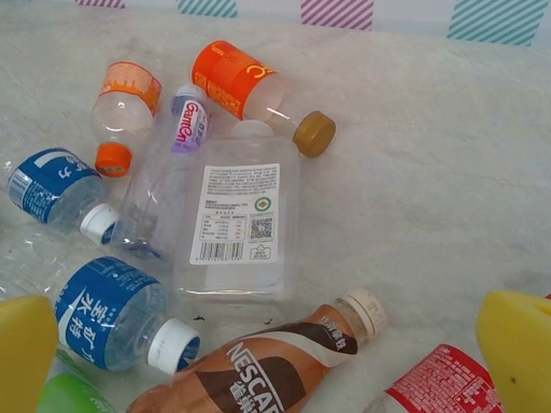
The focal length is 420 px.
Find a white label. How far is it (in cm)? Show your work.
Location: (236, 230)
Edges: (198, 214), (278, 214)
Size in pixels = 278 − 198 = 80 px
Real size ≈ 5.8 cm
Depth = focal length × real size / size in pixels = 420 × 5.8 / 80 = 30.4 cm
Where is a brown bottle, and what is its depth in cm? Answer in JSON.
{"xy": [269, 370], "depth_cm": 23.4}
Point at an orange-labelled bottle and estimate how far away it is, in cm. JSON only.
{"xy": [236, 80], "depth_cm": 39.3}
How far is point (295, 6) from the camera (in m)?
0.53
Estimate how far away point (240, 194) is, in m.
0.32
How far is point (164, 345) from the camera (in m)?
0.26
